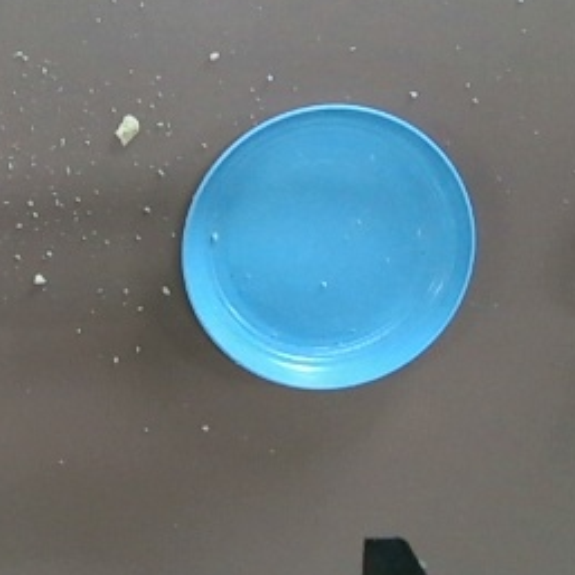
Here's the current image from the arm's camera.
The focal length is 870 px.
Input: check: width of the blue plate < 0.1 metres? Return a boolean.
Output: False
